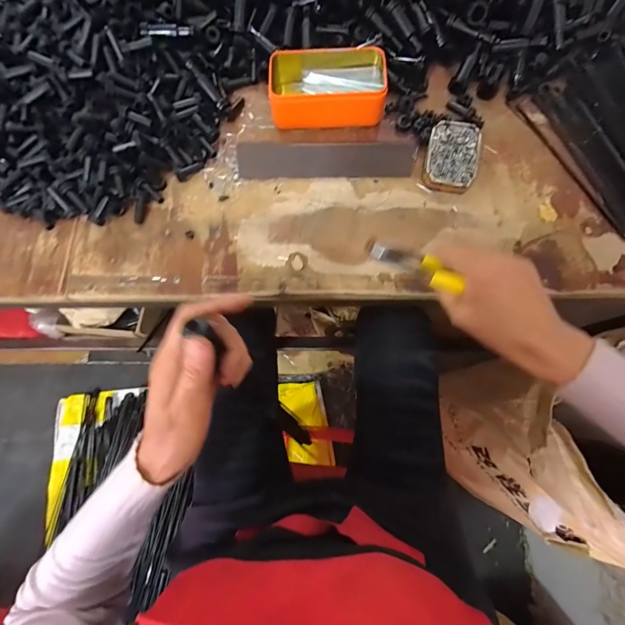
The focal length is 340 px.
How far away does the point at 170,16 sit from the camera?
1.397ft

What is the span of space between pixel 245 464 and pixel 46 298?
32.3 centimetres

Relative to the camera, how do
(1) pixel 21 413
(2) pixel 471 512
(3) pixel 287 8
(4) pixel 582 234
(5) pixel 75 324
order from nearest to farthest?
(4) pixel 582 234
(3) pixel 287 8
(5) pixel 75 324
(2) pixel 471 512
(1) pixel 21 413

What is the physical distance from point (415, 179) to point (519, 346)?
24.8 cm

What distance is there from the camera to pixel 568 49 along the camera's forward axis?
1.435 ft

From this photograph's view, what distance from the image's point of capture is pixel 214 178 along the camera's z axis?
0.437 metres

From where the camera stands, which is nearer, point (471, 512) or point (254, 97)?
point (254, 97)

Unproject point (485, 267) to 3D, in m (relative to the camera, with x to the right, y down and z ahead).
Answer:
(0.151, -0.040, 0.294)

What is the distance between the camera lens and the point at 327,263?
0.409 m

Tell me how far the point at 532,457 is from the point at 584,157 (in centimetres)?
42.4

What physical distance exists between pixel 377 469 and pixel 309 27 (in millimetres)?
606

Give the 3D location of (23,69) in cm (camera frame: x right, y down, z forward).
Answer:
(-34.8, -29.2, 40.7)

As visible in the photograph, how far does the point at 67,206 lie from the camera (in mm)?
413

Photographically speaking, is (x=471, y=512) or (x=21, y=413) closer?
(x=471, y=512)

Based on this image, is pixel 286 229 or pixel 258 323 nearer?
pixel 286 229

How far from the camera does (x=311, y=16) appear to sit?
0.442 metres

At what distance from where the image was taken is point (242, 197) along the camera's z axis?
431 mm

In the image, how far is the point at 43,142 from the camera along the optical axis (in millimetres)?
418

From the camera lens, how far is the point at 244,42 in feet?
1.507

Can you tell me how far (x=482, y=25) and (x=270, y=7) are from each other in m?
0.276

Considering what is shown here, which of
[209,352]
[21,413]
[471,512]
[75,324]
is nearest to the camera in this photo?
[209,352]

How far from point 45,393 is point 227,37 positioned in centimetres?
121.8

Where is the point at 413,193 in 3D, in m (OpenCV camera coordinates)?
(0.127, -0.149, 0.426)
